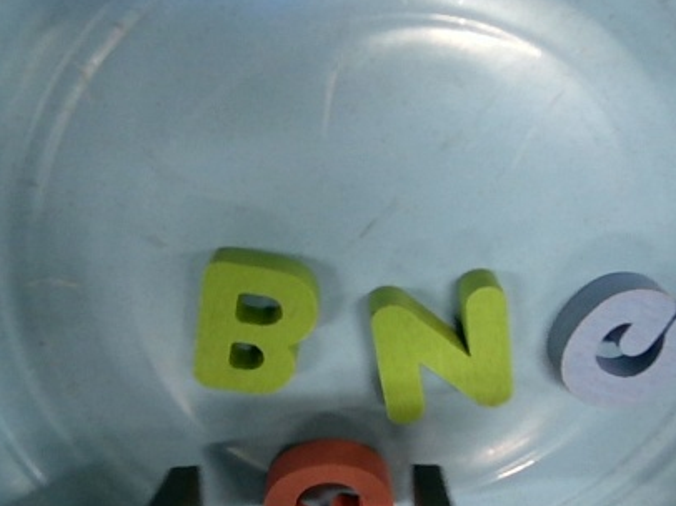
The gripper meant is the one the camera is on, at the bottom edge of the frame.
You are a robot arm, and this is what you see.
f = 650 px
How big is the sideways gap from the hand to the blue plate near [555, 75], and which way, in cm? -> right 5.1 cm
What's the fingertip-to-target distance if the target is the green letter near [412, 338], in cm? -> 5.5 cm
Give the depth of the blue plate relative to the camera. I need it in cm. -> 12.6 cm
